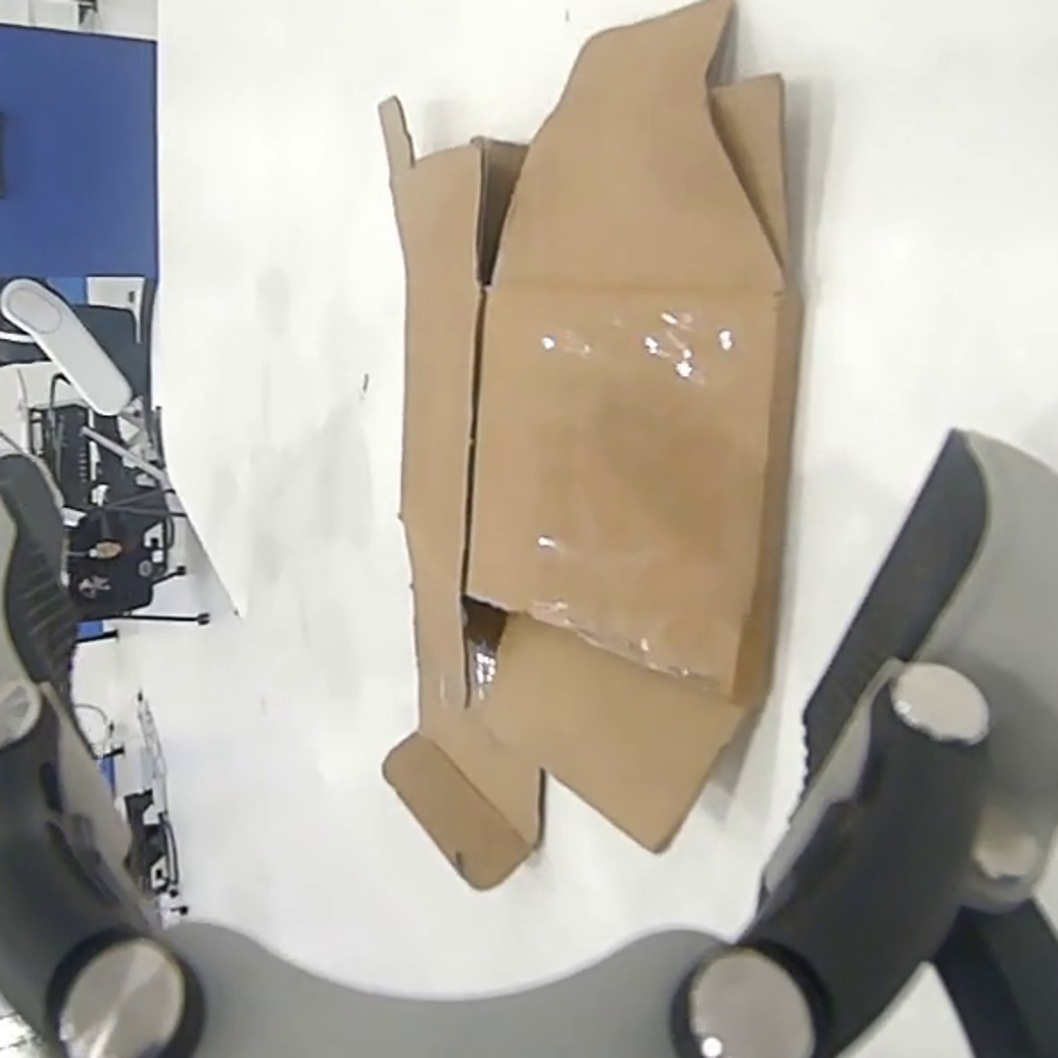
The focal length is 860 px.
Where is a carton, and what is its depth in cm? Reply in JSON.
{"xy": [602, 290], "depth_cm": 17.8}
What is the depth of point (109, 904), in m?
0.068
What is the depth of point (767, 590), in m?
0.158
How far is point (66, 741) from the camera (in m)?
0.083
